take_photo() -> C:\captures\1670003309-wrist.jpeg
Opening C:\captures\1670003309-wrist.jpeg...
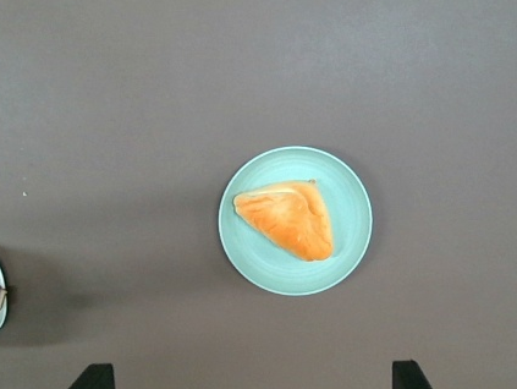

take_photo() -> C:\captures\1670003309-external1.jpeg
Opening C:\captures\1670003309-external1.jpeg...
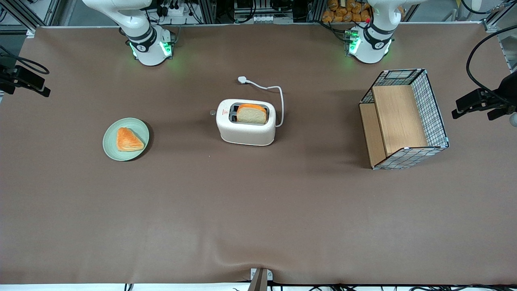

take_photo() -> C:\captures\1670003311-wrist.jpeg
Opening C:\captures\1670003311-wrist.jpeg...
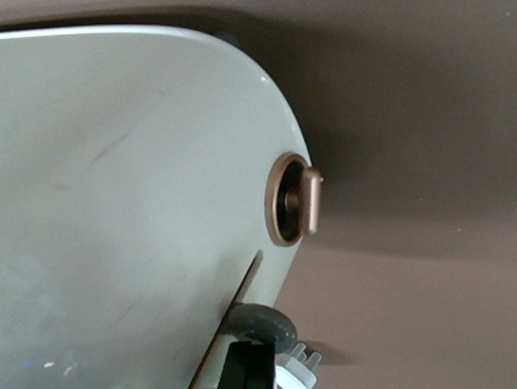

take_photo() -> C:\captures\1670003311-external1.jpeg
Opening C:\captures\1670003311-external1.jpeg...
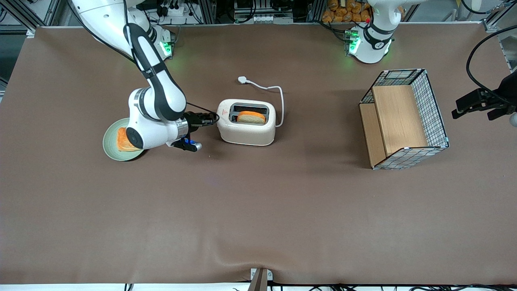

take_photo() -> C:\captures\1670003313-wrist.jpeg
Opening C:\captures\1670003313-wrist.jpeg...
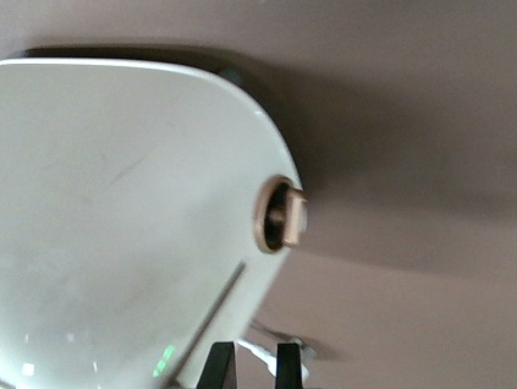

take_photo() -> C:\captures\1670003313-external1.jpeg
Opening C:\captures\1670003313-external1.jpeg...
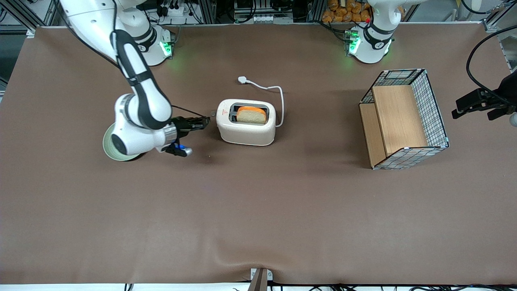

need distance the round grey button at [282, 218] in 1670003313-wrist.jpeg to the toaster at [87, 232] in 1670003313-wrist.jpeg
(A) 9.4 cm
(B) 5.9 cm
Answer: (A) 9.4 cm
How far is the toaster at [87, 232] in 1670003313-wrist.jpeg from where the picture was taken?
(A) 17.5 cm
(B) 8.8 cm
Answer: (A) 17.5 cm
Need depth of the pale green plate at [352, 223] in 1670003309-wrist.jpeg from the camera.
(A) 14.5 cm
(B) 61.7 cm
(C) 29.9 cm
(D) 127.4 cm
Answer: (B) 61.7 cm
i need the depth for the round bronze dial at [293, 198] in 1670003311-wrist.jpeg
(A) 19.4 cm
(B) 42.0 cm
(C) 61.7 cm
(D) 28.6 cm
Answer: (A) 19.4 cm
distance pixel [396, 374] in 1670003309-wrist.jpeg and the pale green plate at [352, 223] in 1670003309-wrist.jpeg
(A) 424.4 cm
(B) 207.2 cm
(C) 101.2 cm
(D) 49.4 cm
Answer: (D) 49.4 cm
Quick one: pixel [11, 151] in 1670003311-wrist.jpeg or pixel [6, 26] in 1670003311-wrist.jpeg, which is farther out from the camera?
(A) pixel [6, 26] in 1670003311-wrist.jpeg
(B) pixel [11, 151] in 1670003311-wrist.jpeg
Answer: (A) pixel [6, 26] in 1670003311-wrist.jpeg
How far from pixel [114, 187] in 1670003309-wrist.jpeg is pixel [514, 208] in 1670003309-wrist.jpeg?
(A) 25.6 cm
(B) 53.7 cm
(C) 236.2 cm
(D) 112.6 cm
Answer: (B) 53.7 cm
